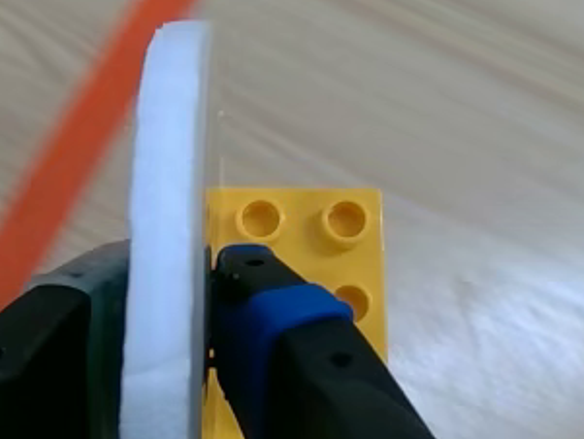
I want to know how far the white disc at pixel (165, 370) is from the camera. I need it in m.

0.071 metres.

which one is more distant the spot at pixel (348, 57) or the spot at pixel (319, 311)

The spot at pixel (348, 57).

camera to the spot at pixel (423, 20) distance pls
I need it in m.

0.307 metres.

From this vantage point, how far off is the spot at pixel (449, 338)? I need it in m.

0.256 metres.

The spot at pixel (503, 251) is how far from the camera? I need it in m.

0.274 metres.

How far apart are the spot at pixel (503, 251) and the white disc at pixel (165, 370) in real space, point to point? I need it in m.

0.221 metres.

